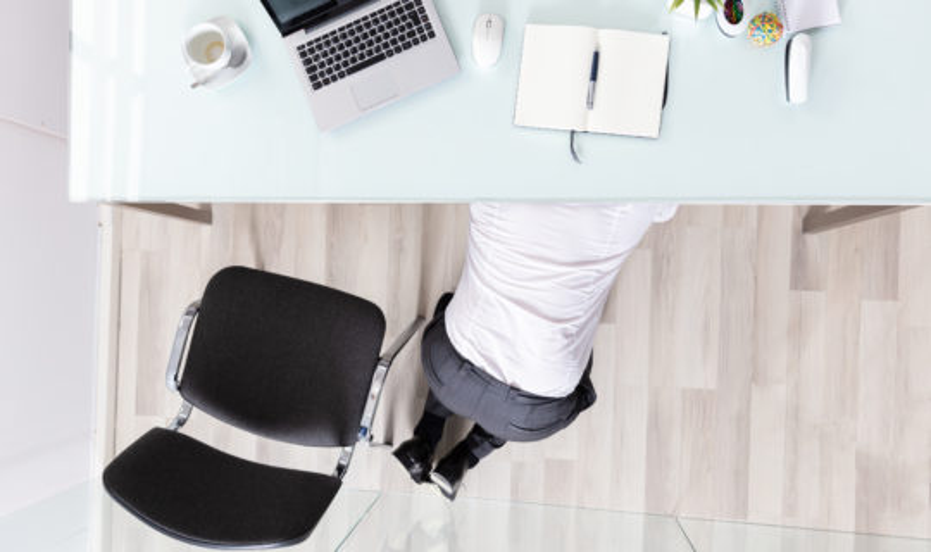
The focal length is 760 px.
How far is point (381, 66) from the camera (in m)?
1.583
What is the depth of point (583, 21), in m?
1.564
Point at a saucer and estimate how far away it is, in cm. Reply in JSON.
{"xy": [235, 59], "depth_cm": 158.7}
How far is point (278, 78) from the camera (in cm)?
161.9
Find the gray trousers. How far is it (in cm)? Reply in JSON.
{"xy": [492, 397], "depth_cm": 174.1}
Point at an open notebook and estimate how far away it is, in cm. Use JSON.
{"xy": [571, 78], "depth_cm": 154.4}
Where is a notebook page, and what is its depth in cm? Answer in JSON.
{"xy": [630, 83], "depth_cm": 153.1}
